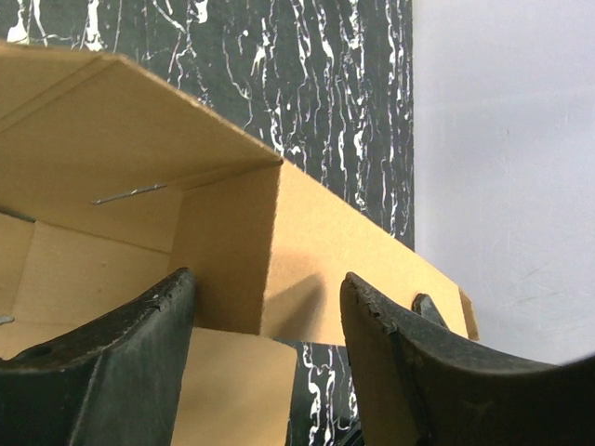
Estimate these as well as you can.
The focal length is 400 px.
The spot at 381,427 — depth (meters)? The spot at 381,427 sits about 0.091 meters away.
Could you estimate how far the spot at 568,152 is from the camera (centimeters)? That's 68.5 centimeters.
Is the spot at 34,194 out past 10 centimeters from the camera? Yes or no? yes
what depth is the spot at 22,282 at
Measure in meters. Close to 0.224 meters.
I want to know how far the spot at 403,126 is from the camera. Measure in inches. Depth: 29.0 inches.
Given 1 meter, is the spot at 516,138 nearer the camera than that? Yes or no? yes
